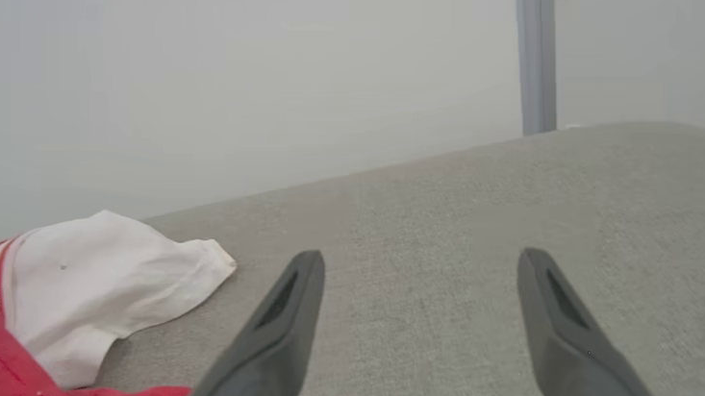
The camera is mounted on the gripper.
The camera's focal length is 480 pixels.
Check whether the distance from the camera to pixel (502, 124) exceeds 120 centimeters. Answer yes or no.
no
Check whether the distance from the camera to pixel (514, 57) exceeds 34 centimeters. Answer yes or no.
yes
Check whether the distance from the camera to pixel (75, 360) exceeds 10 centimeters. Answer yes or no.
yes
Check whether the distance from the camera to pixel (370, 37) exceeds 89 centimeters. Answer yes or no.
no
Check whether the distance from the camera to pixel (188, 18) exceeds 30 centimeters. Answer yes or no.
yes
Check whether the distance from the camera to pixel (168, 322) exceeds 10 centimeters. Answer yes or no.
yes
